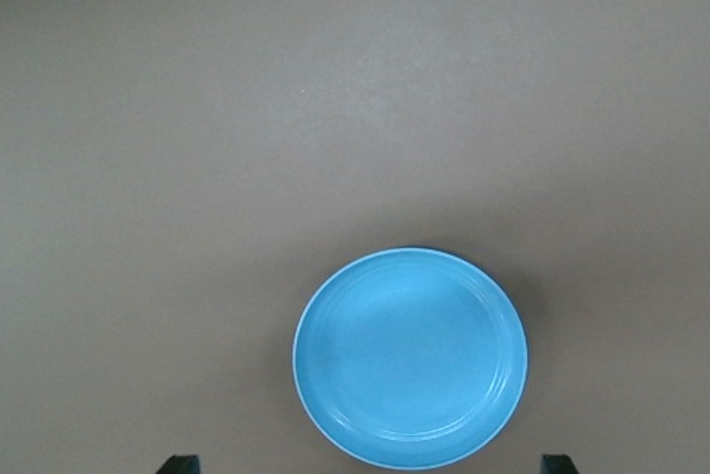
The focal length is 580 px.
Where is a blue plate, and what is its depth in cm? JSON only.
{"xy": [409, 355], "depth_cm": 50.4}
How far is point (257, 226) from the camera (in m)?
0.492
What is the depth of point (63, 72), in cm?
46.9
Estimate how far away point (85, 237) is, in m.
0.494
